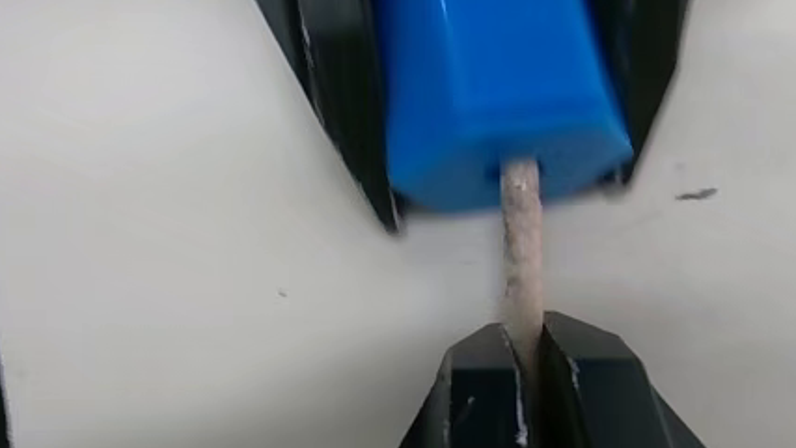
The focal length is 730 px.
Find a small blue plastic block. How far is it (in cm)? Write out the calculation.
Position in the image: (493, 62)
Opposite edges: (384, 65), (598, 46)
Apparent size = sqrt((598 - 384)**2 + (65 - 46)**2) = 215 px
Actual size ~ 2.7 cm
Depth = focal length * actual size / apparent size = 730 * 2.7 / 215 = 9.2 cm
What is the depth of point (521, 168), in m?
0.093
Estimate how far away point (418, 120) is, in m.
0.090
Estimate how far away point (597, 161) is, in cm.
9.8
